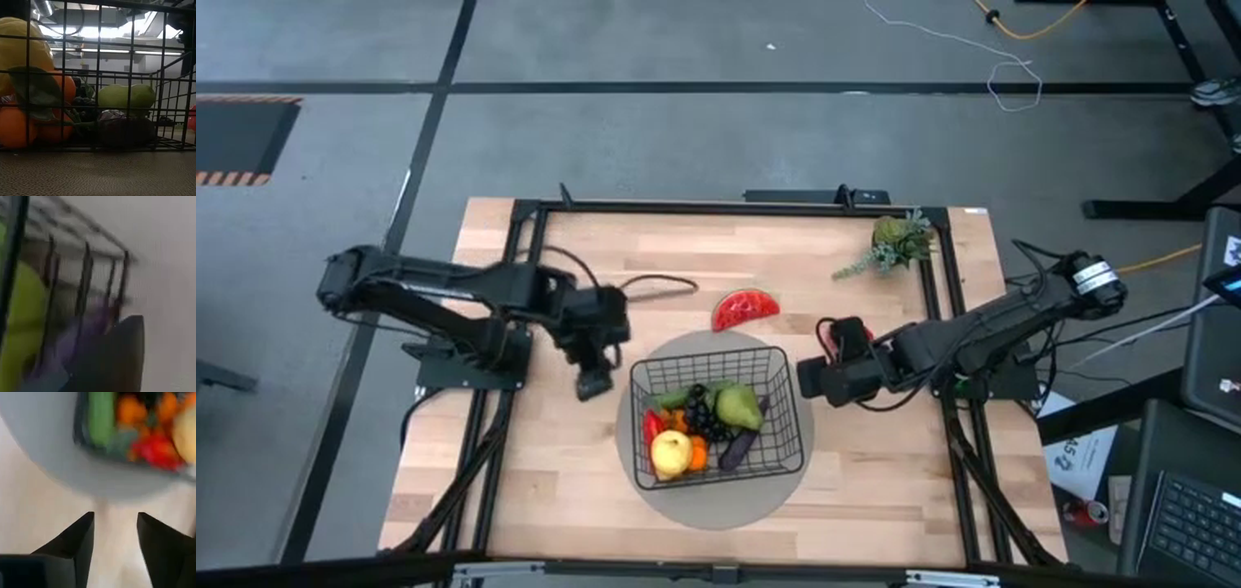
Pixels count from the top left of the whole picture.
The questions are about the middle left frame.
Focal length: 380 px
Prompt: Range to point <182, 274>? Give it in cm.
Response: Maybe 22.0 centimetres.

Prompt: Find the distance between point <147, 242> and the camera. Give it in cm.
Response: Estimated at 23.4 centimetres.

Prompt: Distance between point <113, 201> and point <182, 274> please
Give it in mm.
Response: Best guess: 70 millimetres.

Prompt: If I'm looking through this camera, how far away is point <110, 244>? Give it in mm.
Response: I'd say 247 millimetres.

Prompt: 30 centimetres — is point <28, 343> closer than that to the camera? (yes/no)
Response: Yes.

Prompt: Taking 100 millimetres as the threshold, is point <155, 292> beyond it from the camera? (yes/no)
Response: Yes.

